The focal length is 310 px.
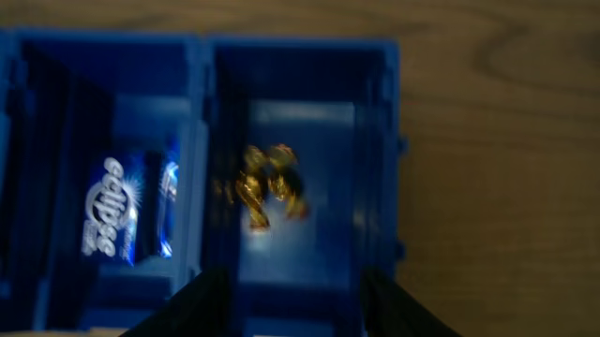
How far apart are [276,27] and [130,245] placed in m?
0.193

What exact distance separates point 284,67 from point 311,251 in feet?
0.414

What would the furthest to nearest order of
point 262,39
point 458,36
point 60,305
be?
1. point 458,36
2. point 60,305
3. point 262,39

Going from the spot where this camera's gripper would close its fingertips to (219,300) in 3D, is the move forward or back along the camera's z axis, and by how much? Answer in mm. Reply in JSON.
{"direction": "back", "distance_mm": 22}

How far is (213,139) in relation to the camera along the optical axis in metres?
0.162

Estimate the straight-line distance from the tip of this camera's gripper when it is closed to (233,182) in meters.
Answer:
0.114

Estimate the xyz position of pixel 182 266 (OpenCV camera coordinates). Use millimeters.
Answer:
(-55, 45, 146)

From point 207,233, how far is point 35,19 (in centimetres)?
24.1

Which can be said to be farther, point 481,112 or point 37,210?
point 481,112

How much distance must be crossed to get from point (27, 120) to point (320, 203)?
7.08 inches

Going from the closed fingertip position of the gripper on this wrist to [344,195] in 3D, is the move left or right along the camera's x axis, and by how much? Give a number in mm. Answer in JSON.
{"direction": "right", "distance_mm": 33}

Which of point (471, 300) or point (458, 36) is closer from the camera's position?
point (471, 300)

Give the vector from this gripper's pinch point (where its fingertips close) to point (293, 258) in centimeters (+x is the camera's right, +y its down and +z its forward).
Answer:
(-0.4, 3.2, 12.0)

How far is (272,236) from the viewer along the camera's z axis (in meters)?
0.221

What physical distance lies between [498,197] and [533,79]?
9.9cm

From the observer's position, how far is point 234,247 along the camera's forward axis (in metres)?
0.207

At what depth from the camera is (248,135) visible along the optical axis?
22.8cm

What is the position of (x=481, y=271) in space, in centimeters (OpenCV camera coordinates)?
(13.3, 7.3, 22.2)

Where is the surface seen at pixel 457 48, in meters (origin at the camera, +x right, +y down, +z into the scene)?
(0.126, -0.098, 0.241)

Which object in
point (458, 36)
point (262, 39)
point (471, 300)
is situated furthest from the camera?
point (458, 36)

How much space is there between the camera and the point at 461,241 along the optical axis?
225mm

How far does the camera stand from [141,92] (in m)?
0.226

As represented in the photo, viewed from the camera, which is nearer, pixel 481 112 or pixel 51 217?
pixel 51 217

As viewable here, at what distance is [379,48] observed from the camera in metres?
0.162

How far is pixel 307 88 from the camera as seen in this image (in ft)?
0.691

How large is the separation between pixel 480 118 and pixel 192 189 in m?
0.215

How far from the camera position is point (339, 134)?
229 mm
